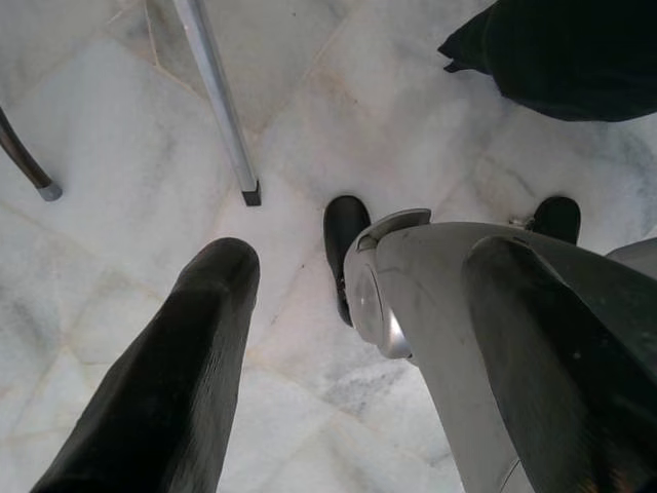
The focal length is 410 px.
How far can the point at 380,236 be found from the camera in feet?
1.110

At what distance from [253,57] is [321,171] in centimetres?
18.4

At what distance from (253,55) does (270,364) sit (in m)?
0.453

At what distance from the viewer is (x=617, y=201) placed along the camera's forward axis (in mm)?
613

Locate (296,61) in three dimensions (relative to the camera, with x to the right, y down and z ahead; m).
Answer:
(-0.046, -0.264, 0.574)

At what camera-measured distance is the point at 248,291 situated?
0.093m

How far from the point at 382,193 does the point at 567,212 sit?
10.79 inches

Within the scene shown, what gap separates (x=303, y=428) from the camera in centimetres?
65.9

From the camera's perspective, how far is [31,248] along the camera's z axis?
1.993 feet

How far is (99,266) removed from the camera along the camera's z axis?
24.20 inches

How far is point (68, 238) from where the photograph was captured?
1.989 feet

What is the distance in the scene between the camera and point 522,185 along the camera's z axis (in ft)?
1.993

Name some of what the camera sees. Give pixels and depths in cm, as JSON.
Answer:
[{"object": "floor", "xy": [308, 133], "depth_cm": 58.9}]

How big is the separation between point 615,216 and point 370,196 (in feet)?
1.226

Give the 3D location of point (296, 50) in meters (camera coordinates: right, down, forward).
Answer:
(-0.046, -0.278, 0.571)
